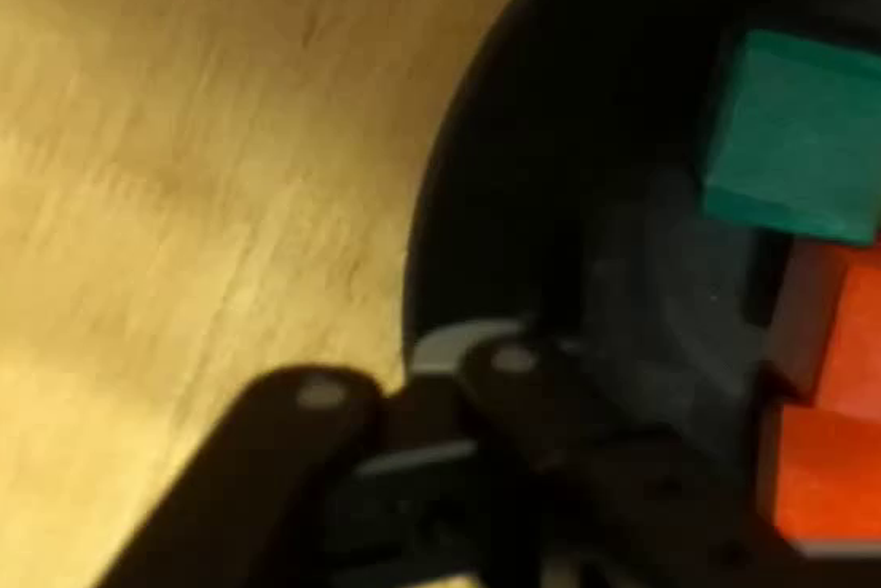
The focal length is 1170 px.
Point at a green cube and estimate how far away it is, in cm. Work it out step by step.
Position in the image: (814, 123)
Endpoints: (790, 231), (832, 46)
Size in pixels = sqrt((832 - 790)**2 + (231 - 46)**2) = 190 px
Real size ~ 3.2 cm
Distance from the camera = focal length * real size / size in pixels = 1170 * 3.2 / 190 = 19.7 cm
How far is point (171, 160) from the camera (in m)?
0.229
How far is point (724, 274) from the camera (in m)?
0.231
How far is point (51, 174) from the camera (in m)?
0.229
